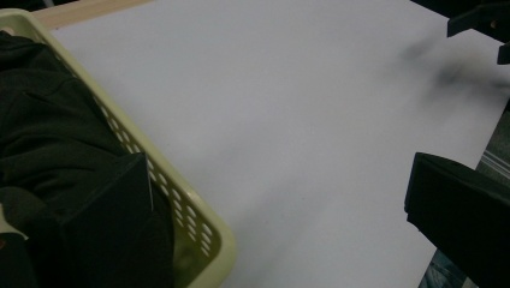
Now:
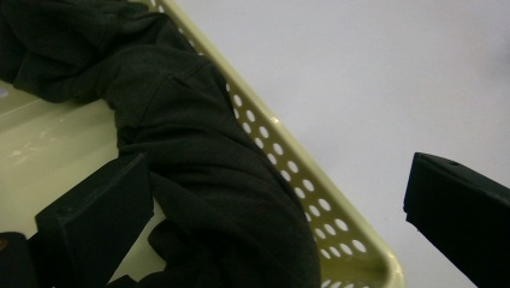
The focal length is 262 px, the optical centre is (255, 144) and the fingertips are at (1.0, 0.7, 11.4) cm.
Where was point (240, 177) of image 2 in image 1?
[85, 175]
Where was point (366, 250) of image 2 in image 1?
[210, 231]
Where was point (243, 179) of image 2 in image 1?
[87, 176]
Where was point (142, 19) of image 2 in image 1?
[17, 49]
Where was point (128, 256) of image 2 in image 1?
out of view
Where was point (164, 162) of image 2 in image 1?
[19, 173]
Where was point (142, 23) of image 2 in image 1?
[16, 52]
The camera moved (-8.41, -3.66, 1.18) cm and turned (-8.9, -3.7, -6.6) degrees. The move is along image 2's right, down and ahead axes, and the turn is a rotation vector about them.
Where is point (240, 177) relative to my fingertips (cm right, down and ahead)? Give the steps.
Same point in image 1: (85, 175)
Lens distortion: small
Without the rotation = (85, 175) rotated by (8.9, 3.7, 6.6) degrees = (108, 116)
Disparity in x = 108 - 240 = -132 px
Pixels from centre = 108 - 255 = -147 px
Depth = (focal length * move right - pixels from centre * move ahead) / disparity = (262 * (-8.41) - (-147) * 1.18) / (-132) = (-2203.42 - (-173.46)) / (-132) = -2029.96 / (-132) = 15.4 cm
Right of the camera = (x - centre x) * depth / focal length = (240 - 255) * 15.4 / 262 = -0.9 cm
Down from the camera = (y - centre y) * depth / focal length = (177 - 144) * 15.4 / 262 = 1.9 cm
Offset = (right, down, depth) - fingertips = (-0.9, 1.9, 15.4) - (1.0, 0.7, 11.4) = (-1.9, 1.2, 4.0) cm
Between the fingers? no
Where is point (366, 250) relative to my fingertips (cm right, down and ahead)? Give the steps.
Same point in image 1: (210, 231)
Lens distortion: small
Without the rotation = (210, 231) rotated by (8.9, 3.7, 6.6) degrees = (222, 183)
Disparity in x = 222 - 366 = -144 px
Pixels from centre = 222 - 255 = -33 px
Depth = (focal length * move right - pixels from centre * move ahead) / disparity = (262 * (-8.41) - (-33) * 1.18) / (-144) = (-2203.42 - (-38.94)) / (-144) = -2164.48 / (-144) = 15.0 cm
Right of the camera = (x - centre x) * depth / focal length = (366 - 255) * 15.0 / 262 = 6.4 cm
Down from the camera = (y - centre y) * depth / focal length = (250 - 144) * 15.0 / 262 = 6.1 cm
Offset = (right, down, depth) - fingertips = (6.4, 6.1, 15.0) - (1.0, 0.7, 11.4) = (5.4, 5.4, 3.6) cm
Between the fingers? no
